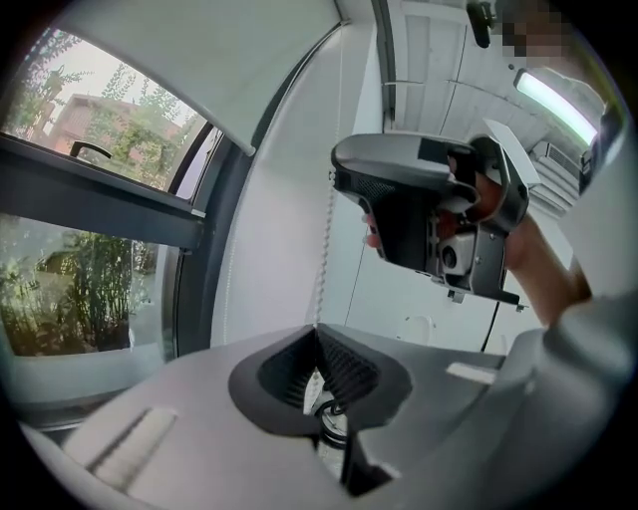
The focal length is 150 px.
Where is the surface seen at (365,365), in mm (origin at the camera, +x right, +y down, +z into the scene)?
(24, 54, 61)

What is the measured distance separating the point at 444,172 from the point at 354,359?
0.113 m

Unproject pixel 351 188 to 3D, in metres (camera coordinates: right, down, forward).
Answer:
(0.031, -0.056, 0.123)

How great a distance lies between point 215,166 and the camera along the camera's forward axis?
0.878 feet

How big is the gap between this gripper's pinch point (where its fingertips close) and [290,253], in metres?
0.155

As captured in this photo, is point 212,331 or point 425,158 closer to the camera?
point 425,158

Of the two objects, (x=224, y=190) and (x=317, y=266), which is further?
(x=224, y=190)

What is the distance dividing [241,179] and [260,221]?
0.125m

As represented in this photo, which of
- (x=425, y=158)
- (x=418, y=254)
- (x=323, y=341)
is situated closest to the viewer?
(x=425, y=158)

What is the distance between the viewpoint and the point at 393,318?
1.436 meters

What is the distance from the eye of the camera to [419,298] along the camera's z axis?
1412mm

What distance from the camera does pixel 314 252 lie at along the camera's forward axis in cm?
23.1

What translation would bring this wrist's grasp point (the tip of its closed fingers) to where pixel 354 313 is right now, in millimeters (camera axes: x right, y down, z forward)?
(419, 611, 1450)

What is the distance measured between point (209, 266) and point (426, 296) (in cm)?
187.0

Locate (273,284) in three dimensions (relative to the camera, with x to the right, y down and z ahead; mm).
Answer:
(-72, 55, 252)

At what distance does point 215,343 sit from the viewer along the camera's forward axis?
295 millimetres

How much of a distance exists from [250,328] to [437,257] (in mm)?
310

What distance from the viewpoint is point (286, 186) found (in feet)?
0.884

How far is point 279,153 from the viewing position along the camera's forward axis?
291 mm

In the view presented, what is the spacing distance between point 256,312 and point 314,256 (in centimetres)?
15.3

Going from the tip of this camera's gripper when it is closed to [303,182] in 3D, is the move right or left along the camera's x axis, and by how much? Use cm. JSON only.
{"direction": "left", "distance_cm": 2.9}

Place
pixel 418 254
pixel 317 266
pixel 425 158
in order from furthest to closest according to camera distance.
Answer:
pixel 317 266, pixel 418 254, pixel 425 158

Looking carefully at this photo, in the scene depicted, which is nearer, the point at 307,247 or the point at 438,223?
the point at 438,223

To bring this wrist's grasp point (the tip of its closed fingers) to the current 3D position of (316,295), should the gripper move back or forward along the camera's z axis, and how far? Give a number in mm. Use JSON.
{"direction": "forward", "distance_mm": 118}

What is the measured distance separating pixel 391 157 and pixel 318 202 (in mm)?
172

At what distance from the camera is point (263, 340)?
0.266 feet

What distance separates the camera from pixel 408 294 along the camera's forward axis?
1450mm
